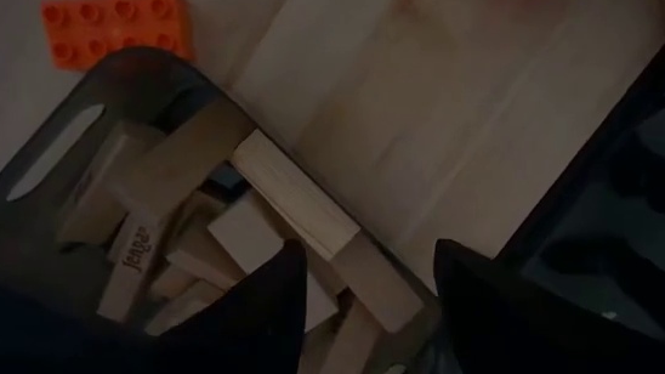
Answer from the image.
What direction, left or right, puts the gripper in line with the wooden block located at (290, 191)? left
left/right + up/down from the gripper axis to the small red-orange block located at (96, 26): left 129 millimetres / up 65 millimetres
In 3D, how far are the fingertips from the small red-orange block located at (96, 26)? 181 millimetres
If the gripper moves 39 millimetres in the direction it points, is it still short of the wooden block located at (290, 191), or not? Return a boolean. true
